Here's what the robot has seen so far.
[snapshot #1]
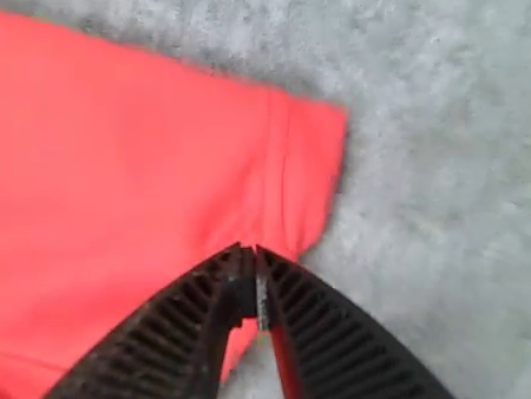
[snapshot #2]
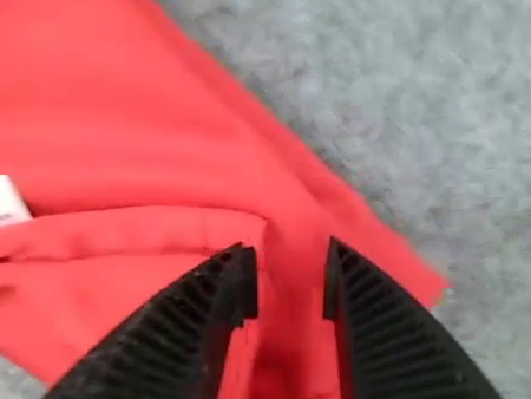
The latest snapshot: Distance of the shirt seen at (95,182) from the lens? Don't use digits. Fifteen centimetres
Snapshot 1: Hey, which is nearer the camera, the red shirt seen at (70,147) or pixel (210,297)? Pixel (210,297)
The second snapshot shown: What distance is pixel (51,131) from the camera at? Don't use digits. Fifteen centimetres
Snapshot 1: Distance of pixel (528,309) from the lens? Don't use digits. Twenty-one centimetres
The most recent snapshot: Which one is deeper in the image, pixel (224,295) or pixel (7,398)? Pixel (7,398)
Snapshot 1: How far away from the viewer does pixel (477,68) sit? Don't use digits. Seventeen centimetres
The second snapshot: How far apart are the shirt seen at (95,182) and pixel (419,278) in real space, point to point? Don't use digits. Eleven centimetres
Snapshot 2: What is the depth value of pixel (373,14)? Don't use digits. Sixteen centimetres
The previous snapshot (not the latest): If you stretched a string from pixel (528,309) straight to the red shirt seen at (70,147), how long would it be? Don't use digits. Eighteen centimetres
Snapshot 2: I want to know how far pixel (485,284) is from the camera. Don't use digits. Nineteen centimetres
